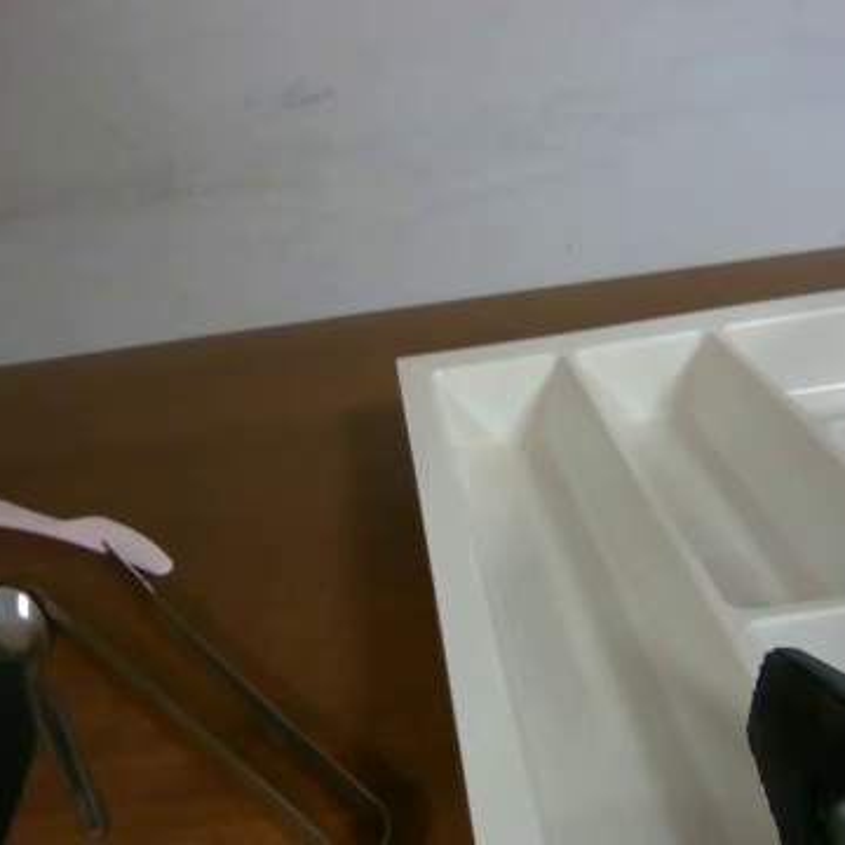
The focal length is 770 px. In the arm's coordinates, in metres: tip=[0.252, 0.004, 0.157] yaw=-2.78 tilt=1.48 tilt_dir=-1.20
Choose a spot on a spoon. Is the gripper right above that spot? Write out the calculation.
Spoon: pixel (10, 620)
Spot straight below the gripper: below the image
Error right in the image ≈ -0.195 m
Error up in the image ≈ 0.183 m
Image right, in the arm's axes = (cos(yaw), sin(yaw)) = (cos(-2.78), sin(-2.78)) = (-0.935, -0.354)
Image up, in the arm's axes = (-sin(yaw), cos(yaw)) = (0.354, -0.935)
Move = error right · image right + error up · image up = -0.195 · (-0.935, -0.354) + 0.183 · (0.354, -0.935) = (0.247, -0.102) m
Goal = tip + move = (0.252, 0.004) + (0.247, -0.102) = (0.499, -0.098) m
Distance to move = √(0.247² + (-0.102)²) = 0.267 m
Lined up (within 0.02 m)? 0.267 ≥ 0.02, so no
